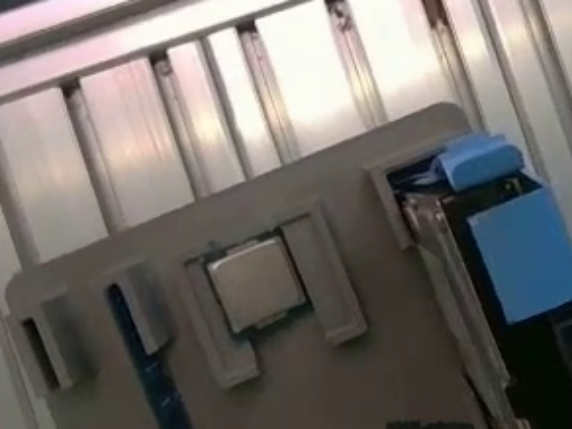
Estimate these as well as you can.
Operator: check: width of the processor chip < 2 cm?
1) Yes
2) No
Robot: 2
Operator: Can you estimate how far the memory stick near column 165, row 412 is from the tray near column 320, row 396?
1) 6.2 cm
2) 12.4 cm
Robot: 1
